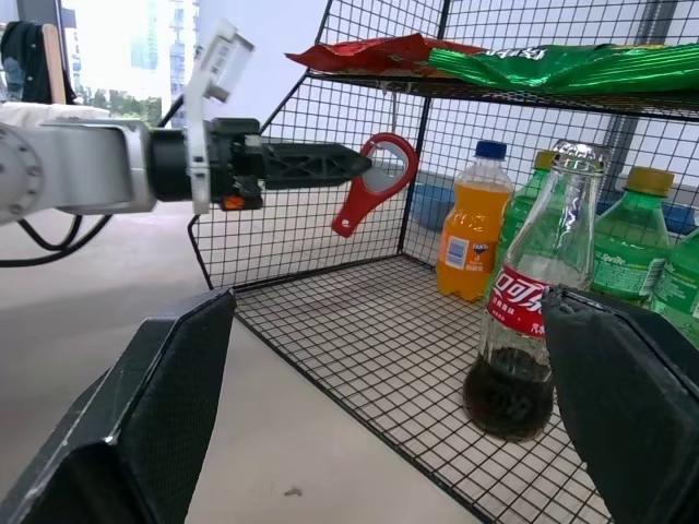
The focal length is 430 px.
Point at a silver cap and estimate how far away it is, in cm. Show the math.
Position in the image: (581, 157)
Endpoints: (578, 171), (582, 142)
Apparent size = sqrt((582 - 578)**2 + (171 - 142)**2) = 29 px
True size ~ 1.5 cm
Depth = focal length * true size / apparent size = 430 * 1.5 / 29 = 22.2 cm
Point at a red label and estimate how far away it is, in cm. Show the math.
Position in the image: (516, 295)
Endpoints: (511, 327), (532, 278)
Apparent size = sqrt((532 - 511)**2 + (327 - 278)**2) = 53 px
True size ~ 3.1 cm
Depth = focal length * true size / apparent size = 430 * 3.1 / 53 = 25.2 cm
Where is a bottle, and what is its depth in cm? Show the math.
Position in the image: (508, 388)
Endpoints: (495, 436), (582, 143)
Apparent size = sqrt((582 - 495)**2 + (436 - 143)**2) = 306 px
True size ~ 18.0 cm
Depth = focal length * true size / apparent size = 430 * 18.0 / 306 = 25.3 cm
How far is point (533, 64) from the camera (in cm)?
23.7
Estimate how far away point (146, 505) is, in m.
0.061
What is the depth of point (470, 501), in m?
0.225
